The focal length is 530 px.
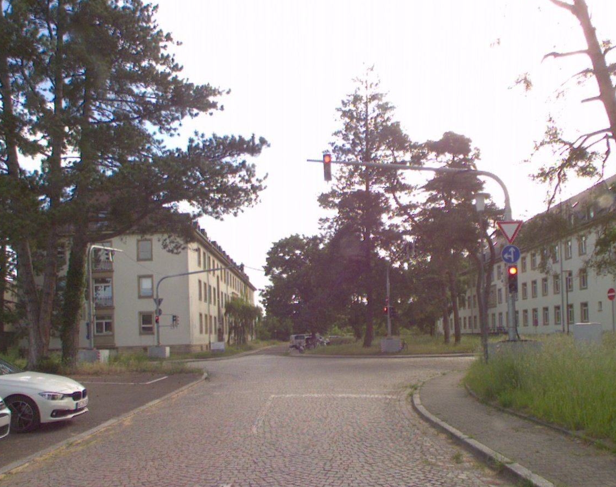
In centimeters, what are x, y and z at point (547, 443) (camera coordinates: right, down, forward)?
(306, 251, 654)

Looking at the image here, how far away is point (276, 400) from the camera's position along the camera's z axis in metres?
12.3

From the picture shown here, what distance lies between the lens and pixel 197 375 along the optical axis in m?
20.9

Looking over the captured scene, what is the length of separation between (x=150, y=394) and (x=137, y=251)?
3802 centimetres

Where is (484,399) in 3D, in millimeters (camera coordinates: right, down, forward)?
(3609, 3125, 10571)

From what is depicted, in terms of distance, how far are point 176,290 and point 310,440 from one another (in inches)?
1755

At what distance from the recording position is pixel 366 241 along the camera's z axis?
4396cm

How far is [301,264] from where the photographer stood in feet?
192

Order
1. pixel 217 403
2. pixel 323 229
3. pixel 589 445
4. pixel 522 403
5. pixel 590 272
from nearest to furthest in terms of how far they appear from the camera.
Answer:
pixel 589 445
pixel 522 403
pixel 217 403
pixel 590 272
pixel 323 229

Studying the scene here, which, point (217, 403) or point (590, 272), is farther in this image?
point (590, 272)

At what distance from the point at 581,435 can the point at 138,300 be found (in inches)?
1880

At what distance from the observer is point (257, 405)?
37.7 ft

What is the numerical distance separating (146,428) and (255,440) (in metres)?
2.76

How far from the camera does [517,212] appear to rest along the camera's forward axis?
21.2m

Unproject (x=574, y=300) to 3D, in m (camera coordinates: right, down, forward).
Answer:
(28.76, 6.24, 57.99)

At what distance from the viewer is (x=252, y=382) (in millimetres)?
17727

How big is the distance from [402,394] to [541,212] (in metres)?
10.9

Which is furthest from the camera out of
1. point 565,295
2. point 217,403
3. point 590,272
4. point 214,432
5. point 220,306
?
point 220,306

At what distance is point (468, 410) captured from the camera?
972 cm

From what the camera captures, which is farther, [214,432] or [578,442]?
[214,432]

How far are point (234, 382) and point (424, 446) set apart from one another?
11782 millimetres

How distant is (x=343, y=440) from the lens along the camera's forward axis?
295 inches

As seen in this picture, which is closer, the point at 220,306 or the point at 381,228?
the point at 381,228
